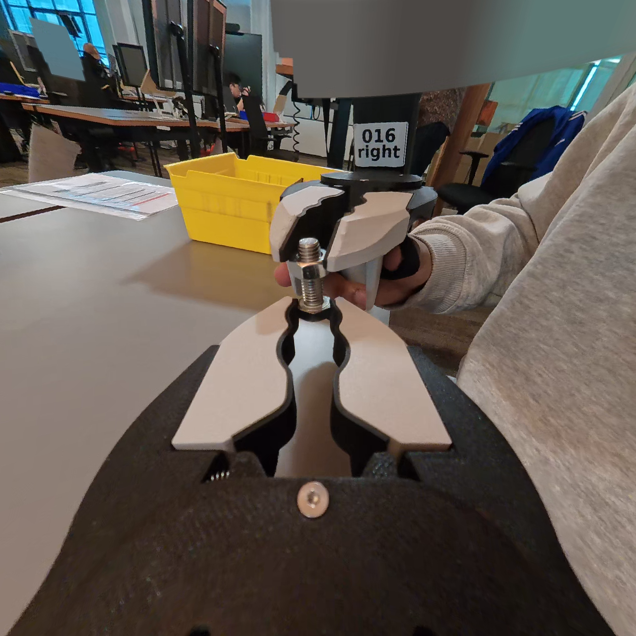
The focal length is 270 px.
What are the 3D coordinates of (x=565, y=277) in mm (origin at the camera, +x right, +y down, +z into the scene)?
(180, -29, 194)

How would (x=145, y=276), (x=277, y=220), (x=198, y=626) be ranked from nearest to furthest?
(x=198, y=626) → (x=277, y=220) → (x=145, y=276)

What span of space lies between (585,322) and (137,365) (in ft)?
1.100

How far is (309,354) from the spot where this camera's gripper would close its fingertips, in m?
0.118

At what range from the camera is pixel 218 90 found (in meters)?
1.211

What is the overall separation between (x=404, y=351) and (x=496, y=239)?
0.834ft

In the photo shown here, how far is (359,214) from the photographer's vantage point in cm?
12.1

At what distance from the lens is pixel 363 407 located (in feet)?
0.236

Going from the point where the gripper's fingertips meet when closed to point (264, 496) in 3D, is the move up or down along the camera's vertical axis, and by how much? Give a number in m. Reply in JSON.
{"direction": "down", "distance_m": 0.043}

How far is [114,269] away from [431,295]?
14.71 inches

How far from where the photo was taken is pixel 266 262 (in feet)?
1.296

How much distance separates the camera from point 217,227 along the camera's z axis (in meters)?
0.396

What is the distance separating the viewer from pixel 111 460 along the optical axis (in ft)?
0.198

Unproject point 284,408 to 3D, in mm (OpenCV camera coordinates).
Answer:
(-9, 24, 72)

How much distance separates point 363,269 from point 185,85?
1.219 m

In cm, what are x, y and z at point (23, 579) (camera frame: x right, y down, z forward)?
(-13.3, 11.8, 12.0)

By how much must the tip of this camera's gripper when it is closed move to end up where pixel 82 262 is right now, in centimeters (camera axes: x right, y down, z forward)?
(-29.7, -6.1, 19.3)

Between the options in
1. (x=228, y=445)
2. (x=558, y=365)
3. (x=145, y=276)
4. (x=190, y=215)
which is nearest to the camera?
(x=228, y=445)

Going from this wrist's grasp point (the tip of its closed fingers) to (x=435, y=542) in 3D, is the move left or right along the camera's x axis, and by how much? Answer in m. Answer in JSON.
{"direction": "right", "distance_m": 0.021}

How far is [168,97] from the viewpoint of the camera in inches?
87.57

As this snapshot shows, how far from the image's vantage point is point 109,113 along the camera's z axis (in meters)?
2.030

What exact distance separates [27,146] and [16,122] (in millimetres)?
333

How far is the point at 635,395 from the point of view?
0.495ft

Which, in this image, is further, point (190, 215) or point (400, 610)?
point (190, 215)

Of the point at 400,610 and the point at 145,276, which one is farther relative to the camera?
the point at 145,276

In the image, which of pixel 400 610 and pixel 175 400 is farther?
pixel 175 400
